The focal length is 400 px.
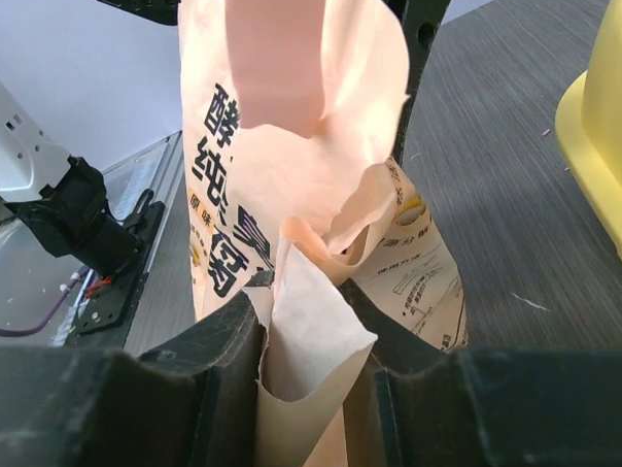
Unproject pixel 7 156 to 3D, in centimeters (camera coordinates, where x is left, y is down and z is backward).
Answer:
(27.9, -7.1, -36.6)

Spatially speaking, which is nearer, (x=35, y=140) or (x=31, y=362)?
(x=31, y=362)

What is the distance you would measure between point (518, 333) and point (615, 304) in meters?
0.054

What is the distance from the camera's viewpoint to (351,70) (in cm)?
10.5

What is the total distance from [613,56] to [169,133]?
70.4 centimetres

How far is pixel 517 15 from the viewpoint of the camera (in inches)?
18.26

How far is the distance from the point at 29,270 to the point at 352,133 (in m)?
0.730

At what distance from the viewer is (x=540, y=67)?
38.9 centimetres

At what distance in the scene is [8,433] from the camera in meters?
0.030

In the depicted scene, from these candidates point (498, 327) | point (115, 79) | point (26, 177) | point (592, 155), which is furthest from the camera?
point (115, 79)

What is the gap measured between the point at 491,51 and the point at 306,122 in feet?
1.383

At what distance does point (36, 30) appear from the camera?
23.72 inches

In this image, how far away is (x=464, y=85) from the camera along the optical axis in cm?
42.7

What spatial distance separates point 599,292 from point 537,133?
15.7cm

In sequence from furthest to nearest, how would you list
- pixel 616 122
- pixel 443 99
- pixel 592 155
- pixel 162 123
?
pixel 162 123 → pixel 443 99 → pixel 592 155 → pixel 616 122

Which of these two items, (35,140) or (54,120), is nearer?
(35,140)

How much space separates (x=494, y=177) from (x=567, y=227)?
74mm

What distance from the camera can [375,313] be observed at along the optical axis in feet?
0.337

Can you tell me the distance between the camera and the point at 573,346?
0.226 m

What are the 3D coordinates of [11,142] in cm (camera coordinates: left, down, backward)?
(27.4, -8.3, -36.5)

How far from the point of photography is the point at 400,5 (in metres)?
0.140

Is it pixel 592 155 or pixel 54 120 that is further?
pixel 54 120

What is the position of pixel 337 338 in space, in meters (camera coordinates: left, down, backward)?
(-0.006, 0.022, -0.086)
